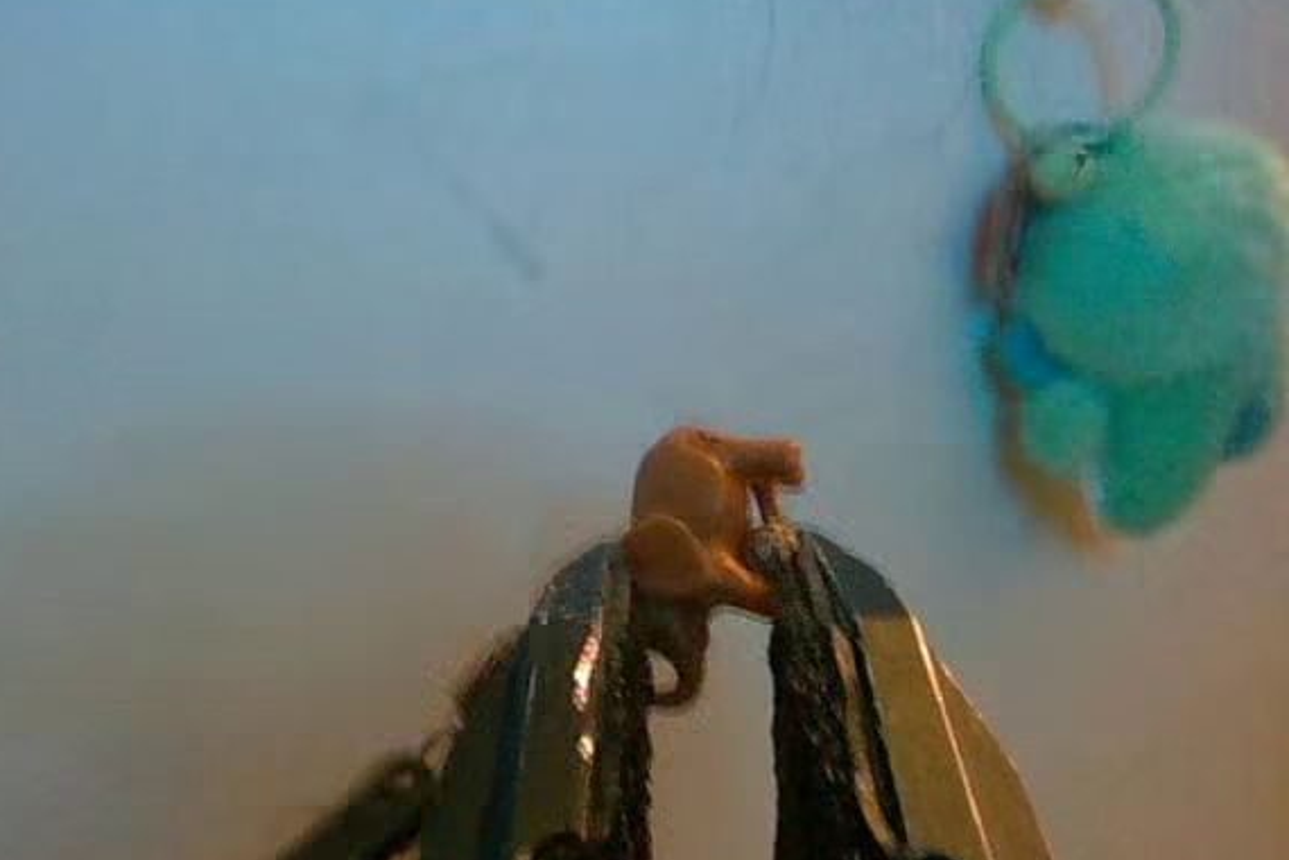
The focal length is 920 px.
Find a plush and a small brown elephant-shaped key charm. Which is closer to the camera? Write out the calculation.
Plush: at (1136, 349), depth ~ 19.1 cm
Small brown elephant-shaped key charm: at (704, 480), depth ~ 10.8 cm
Compare the depths: 10.8 < 19.1
Closer to the camera: small brown elephant-shaped key charm
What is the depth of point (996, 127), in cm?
20.1
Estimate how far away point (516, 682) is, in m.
0.083
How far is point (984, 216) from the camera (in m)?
0.204
